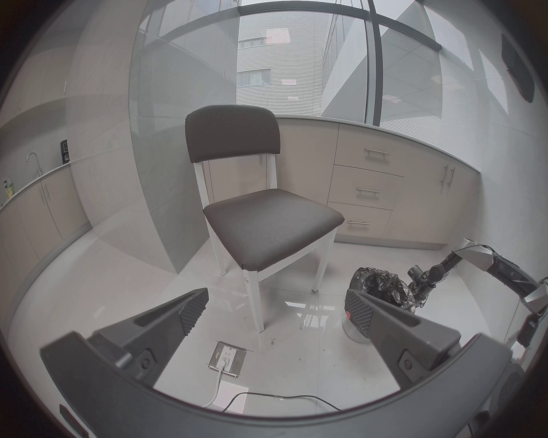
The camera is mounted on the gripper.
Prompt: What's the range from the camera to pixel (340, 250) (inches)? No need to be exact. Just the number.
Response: 38

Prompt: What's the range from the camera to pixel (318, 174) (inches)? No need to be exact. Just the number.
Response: 31

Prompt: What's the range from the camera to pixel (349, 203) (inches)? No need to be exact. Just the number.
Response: 33

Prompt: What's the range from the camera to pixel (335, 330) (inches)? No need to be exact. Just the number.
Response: 20

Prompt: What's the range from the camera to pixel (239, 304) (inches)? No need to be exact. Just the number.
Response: 25

